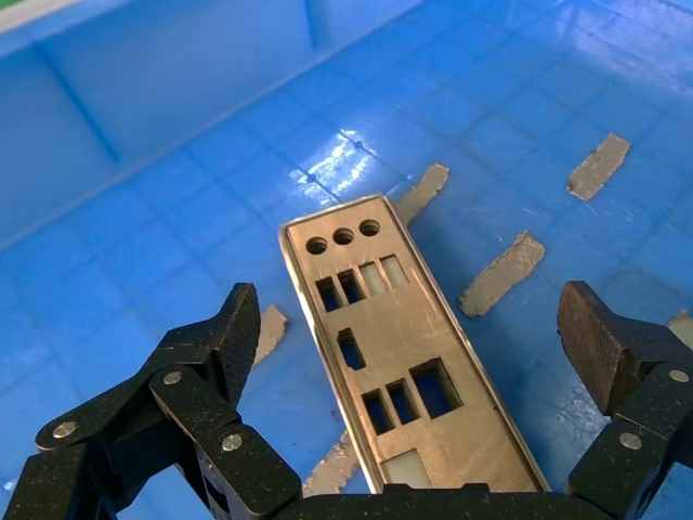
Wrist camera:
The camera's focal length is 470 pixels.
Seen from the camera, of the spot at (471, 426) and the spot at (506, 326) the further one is the spot at (506, 326).
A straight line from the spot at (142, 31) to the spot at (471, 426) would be 23.6 cm long.
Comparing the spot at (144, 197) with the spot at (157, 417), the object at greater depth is the spot at (144, 197).
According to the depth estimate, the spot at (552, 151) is 25.8 cm from the camera.
